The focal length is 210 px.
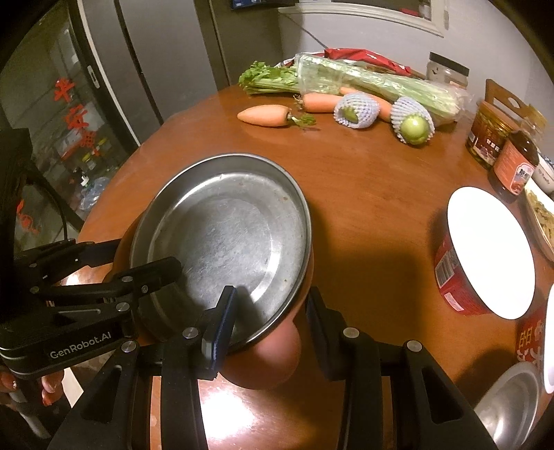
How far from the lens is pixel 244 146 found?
258mm

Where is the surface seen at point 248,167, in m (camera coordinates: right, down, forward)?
(-0.019, -0.051, 0.153)

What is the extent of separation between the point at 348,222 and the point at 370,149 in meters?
0.124

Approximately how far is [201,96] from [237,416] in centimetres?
98.8

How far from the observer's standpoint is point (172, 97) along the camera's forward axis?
2.554 ft

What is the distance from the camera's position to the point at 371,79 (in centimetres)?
22.6

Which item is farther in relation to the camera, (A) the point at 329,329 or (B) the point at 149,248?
(B) the point at 149,248

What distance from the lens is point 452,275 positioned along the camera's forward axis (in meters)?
0.106

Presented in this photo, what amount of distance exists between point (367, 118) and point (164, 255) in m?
0.282

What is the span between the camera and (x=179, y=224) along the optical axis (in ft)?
0.534

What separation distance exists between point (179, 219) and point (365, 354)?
160 millimetres

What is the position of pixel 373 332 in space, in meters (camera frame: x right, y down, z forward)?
(0.068, 0.065, 0.124)

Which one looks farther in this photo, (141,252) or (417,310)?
(141,252)

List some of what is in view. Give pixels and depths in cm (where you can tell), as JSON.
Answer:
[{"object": "red cup", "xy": [450, 273], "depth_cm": 10.9}, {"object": "steel bowl", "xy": [512, 405]}]

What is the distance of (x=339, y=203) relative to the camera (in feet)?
0.617

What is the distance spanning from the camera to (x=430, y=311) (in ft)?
0.403

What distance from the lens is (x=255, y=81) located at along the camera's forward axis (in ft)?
1.047

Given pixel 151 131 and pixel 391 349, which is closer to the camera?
pixel 391 349
